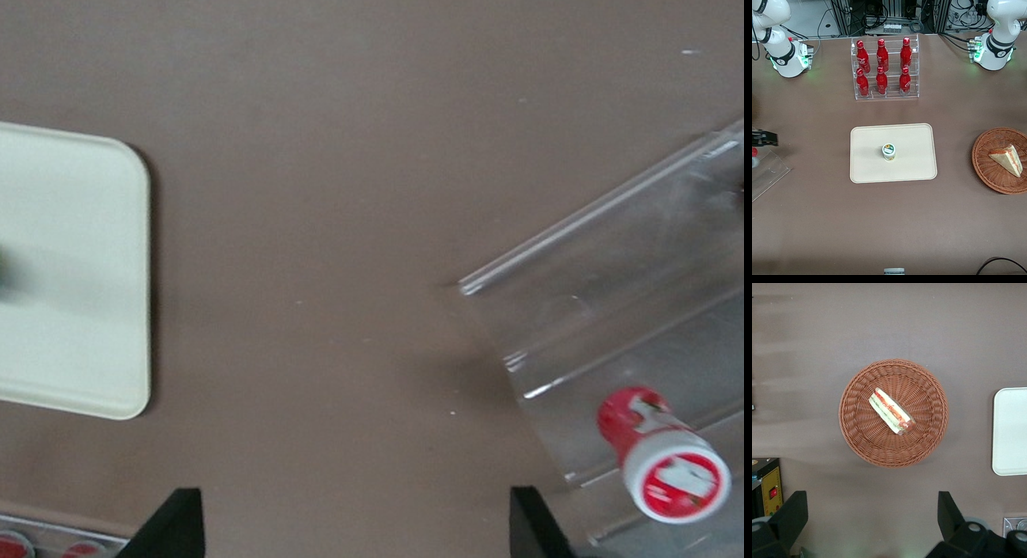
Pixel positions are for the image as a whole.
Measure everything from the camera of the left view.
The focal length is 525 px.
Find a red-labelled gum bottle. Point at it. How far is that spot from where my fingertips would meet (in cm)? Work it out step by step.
Where the fingertips would meet: pixel (358, 491), depth ~ 15.5 cm
Red-labelled gum bottle: pixel (659, 454), depth ~ 29.8 cm
Forward = object depth - fingertip depth = 29.8 - 15.5 = 14.3 cm
Right of the fingertips ~ 16.4 cm
Down from the fingertips ~ 2.9 cm
Total distance = sqrt(forward**2 + right**2 + down**2) = sqrt(14.3**2 + 16.4**2 + 2.9**2) = 22.0 cm
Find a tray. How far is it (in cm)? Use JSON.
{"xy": [73, 324], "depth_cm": 49.7}
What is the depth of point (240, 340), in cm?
48.9
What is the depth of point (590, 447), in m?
0.489
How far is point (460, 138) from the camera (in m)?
0.419
